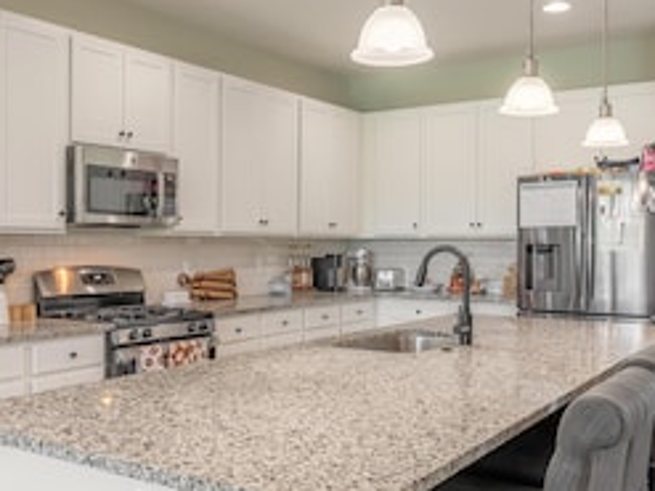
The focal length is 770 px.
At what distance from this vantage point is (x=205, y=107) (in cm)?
466

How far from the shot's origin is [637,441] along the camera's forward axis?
1858mm

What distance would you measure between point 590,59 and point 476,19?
110cm

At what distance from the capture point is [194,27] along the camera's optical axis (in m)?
4.99

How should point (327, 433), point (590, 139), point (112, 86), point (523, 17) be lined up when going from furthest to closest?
point (523, 17), point (112, 86), point (590, 139), point (327, 433)

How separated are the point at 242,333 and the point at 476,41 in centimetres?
264

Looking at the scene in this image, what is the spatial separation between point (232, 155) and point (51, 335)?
1939 mm

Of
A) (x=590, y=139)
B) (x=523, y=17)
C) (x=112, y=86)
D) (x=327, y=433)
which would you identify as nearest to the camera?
(x=327, y=433)

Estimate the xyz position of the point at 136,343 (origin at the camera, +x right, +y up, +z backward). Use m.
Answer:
(-0.93, -0.47, -3.67)

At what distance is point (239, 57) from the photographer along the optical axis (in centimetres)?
542

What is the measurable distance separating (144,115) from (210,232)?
2.86 feet

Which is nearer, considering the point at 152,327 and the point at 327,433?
the point at 327,433

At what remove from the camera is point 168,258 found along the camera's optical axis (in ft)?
15.8

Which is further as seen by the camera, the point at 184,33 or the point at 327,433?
the point at 184,33

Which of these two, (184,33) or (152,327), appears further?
(184,33)

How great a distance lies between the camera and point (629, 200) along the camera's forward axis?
4651mm

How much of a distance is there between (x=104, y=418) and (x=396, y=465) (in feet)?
2.12

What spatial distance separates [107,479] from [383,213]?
4.80 meters

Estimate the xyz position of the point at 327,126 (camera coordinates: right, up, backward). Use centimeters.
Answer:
(-1, 90, -578)

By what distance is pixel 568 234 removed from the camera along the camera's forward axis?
15.9 feet

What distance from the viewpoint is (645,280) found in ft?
15.0

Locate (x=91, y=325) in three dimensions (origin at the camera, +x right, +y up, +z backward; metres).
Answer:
(-1.10, -0.37, -3.52)

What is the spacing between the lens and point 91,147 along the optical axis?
12.6ft
